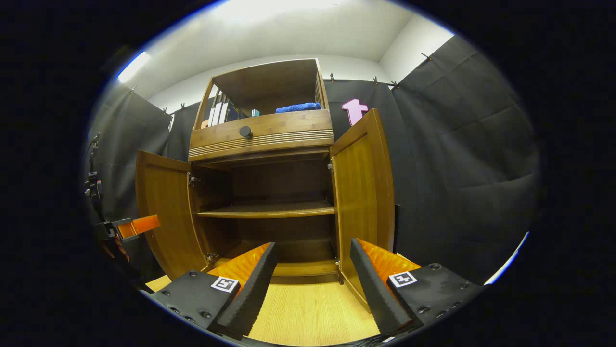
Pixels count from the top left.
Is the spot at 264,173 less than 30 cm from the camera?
no
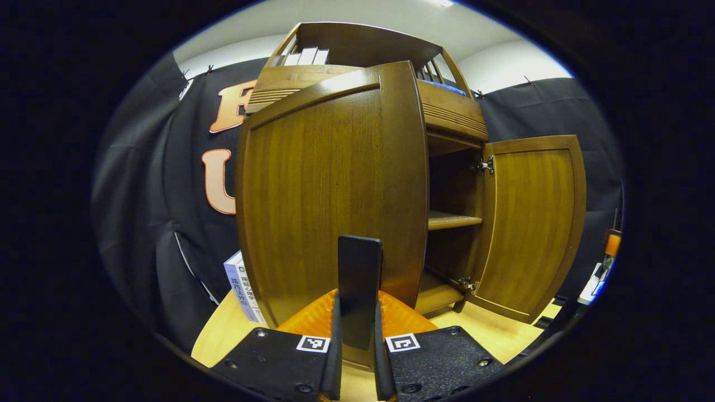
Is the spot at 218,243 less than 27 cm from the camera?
no
